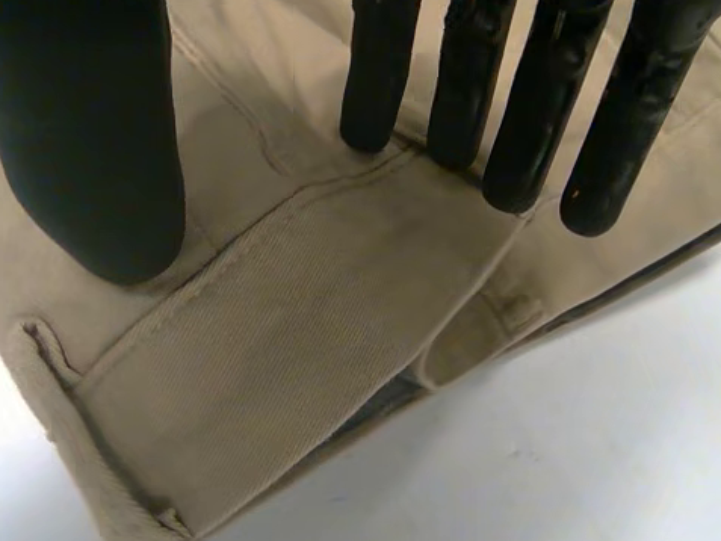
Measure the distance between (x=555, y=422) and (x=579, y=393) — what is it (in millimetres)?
21

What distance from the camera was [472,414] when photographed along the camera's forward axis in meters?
0.29

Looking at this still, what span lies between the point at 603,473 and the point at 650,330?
0.09 meters

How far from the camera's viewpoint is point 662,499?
287 mm

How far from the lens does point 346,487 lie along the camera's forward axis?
264mm

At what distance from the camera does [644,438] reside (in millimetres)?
297

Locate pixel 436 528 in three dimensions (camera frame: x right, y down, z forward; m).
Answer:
(0.034, 0.115, 0.264)

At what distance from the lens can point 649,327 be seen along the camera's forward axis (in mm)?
321

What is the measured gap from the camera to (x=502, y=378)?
0.968 feet

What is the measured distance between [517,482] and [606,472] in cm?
4.8

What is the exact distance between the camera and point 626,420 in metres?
0.30

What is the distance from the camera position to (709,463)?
0.979ft

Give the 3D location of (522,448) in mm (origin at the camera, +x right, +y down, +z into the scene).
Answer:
(78, 86, 284)
